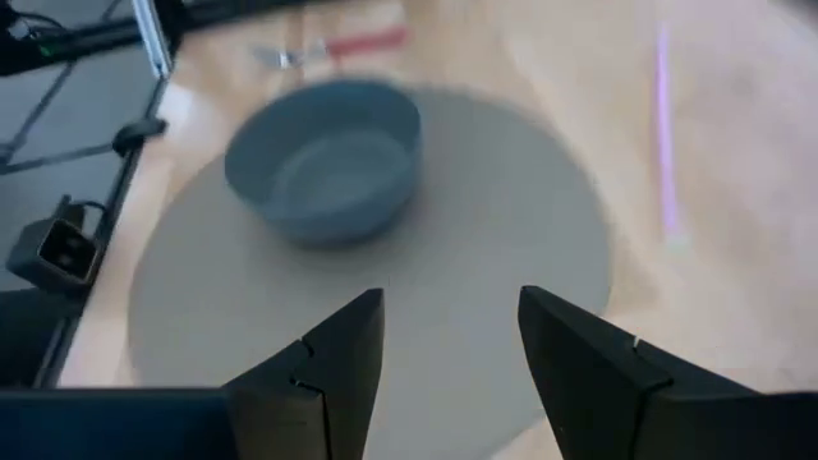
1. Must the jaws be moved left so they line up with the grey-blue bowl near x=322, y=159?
yes
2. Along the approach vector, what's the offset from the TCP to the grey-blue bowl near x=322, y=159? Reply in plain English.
304mm more.
